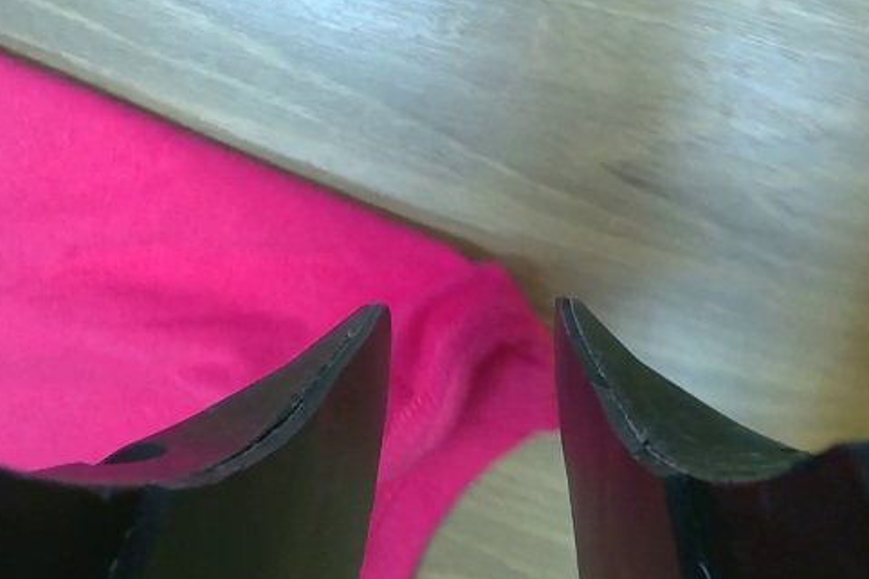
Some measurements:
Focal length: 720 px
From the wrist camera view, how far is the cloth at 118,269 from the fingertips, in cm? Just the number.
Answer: 12.2
